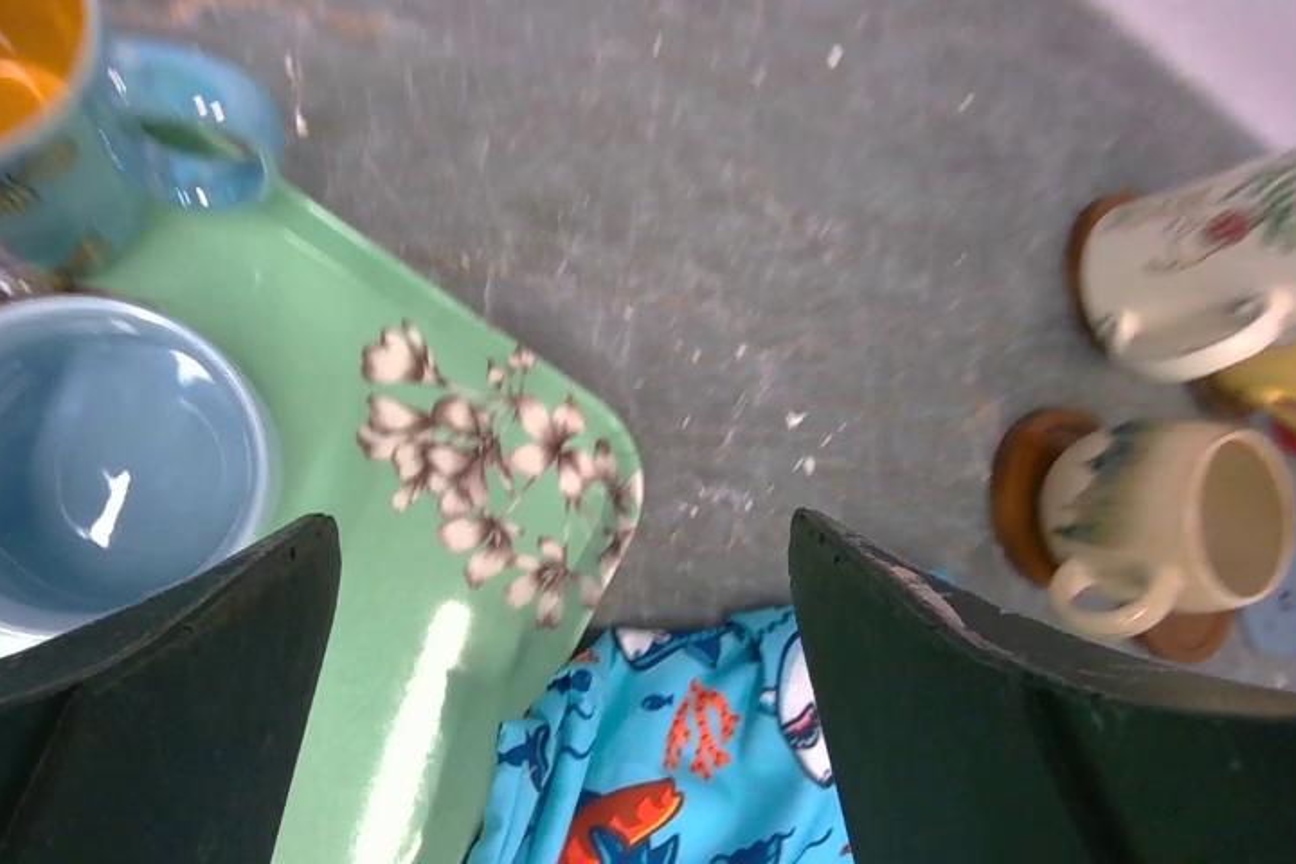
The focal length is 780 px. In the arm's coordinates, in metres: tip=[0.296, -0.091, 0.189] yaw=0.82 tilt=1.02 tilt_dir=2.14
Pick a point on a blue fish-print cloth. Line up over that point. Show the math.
Blue fish-print cloth: pixel (661, 769)
Spot straight below the gripper: (398, 519)
Offset right in the picture ~ 0.105 m
Offset up in the picture ~ -0.104 m
Picture right, in the arm's axes = (cos(yaw), sin(yaw)) = (cos(0.82), sin(0.82)) = (0.682, 0.731)
Picture up, in the arm's axes = (-sin(yaw), cos(yaw)) = (-0.731, 0.682)
Move = offset right * picture right + offset up * picture up = 0.105 * (0.682, 0.731) + (-0.104) * (-0.731, 0.682) = (0.148, 0.006) m
New position = tip + move = (0.296, -0.091) + (0.148, 0.006) = (0.444, -0.085) m
Length of the move = sqrt(0.148**2 + 0.006**2) = 0.148 m
Lined up already (within 0.02 m)? 0.148 >= 0.02, so no
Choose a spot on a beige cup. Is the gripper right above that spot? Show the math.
Beige cup: pixel (1170, 490)
Spot straight below the gripper: (398, 519)
Offset right in the picture ~ 0.352 m
Offset up in the picture ~ 0.010 m
Picture right, in the arm's axes = (cos(yaw), sin(yaw)) = (cos(0.82), sin(0.82)) = (0.682, 0.731)
Picture up, in the arm's axes = (-sin(yaw), cos(yaw)) = (-0.731, 0.682)
Move = offset right * picture right + offset up * picture up = 0.352 * (0.682, 0.731) + 0.010 * (-0.731, 0.682) = (0.233, 0.264) m
New position = tip + move = (0.296, -0.091) + (0.233, 0.264) = (0.529, 0.173) m
Length of the move = sqrt(0.233**2 + 0.264**2) = 0.352 m
Lined up (within 0.02 m)? 0.352 >= 0.02, so no
